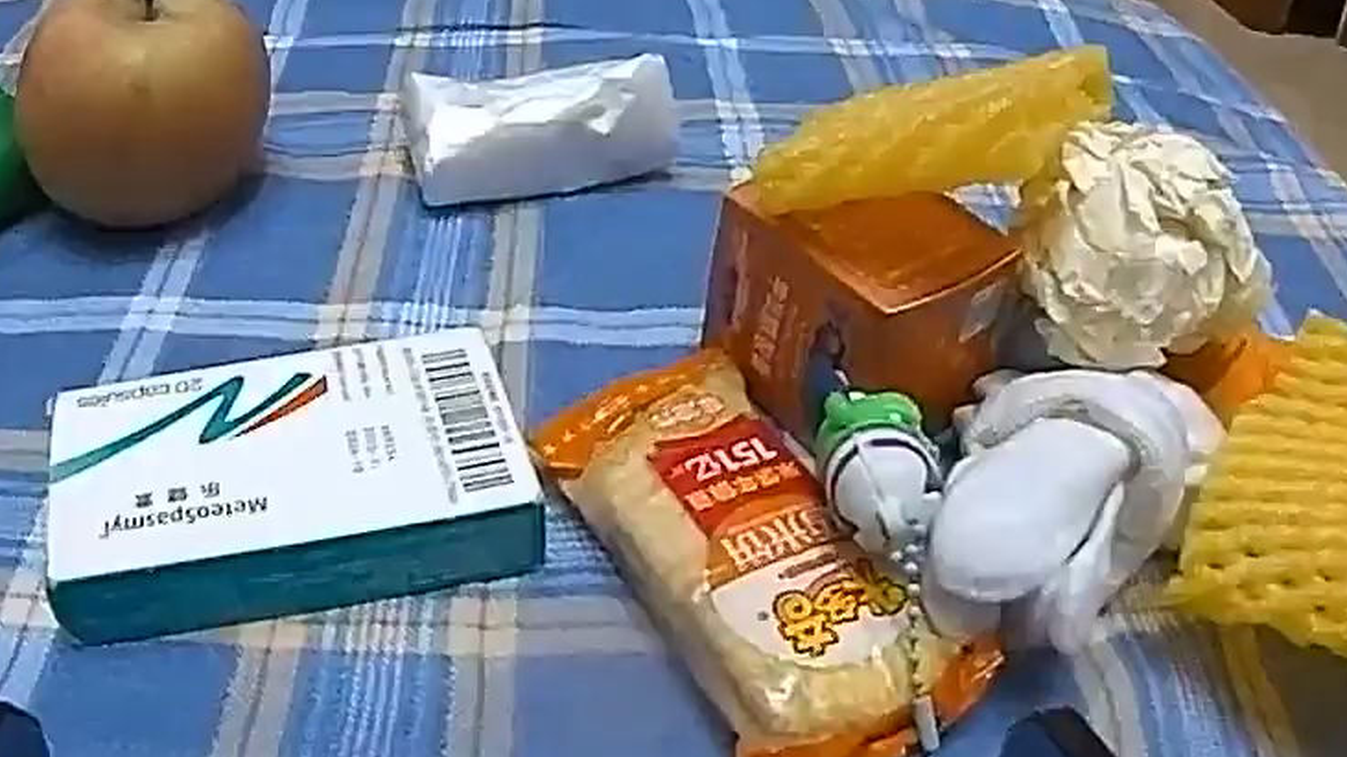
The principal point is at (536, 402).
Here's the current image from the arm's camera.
[request] so where's the tissue pack relative to the camera? x, y, z please, in mm, axes x forward, y right, z down.
[reply] (291, 3, -68)
[request] Report the vector from the camera to the apple as three numbers in mm, with axes x forward, y right, z down.
[reply] (257, -93, -69)
[request] Give me the signed offset of the orange snack packet from the camera along each of the axes x forward, y right, z down, in mm.
[reply] (179, 38, 33)
